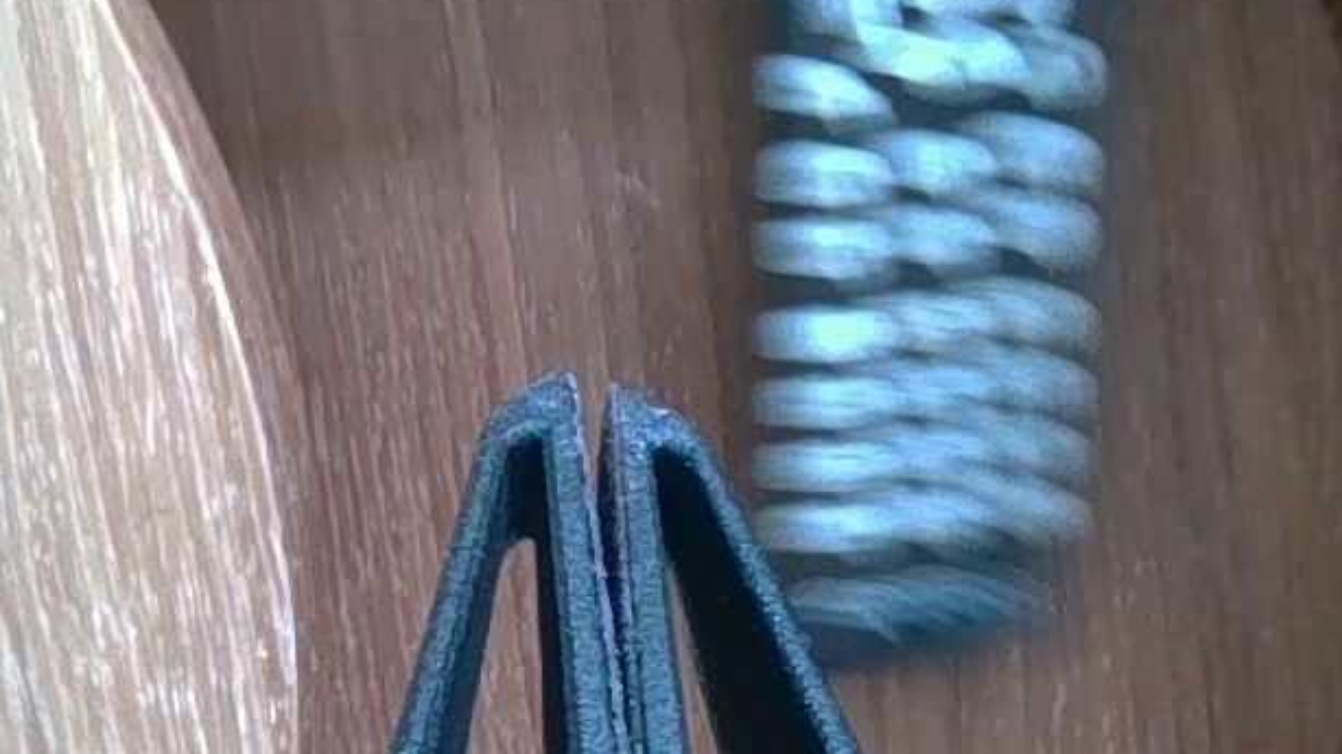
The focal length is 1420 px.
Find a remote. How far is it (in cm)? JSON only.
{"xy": [932, 173], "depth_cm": 22.8}
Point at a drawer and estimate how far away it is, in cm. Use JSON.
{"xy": [473, 64], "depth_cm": 25.6}
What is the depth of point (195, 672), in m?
0.162
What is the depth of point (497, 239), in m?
0.258
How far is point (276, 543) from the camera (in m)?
0.159
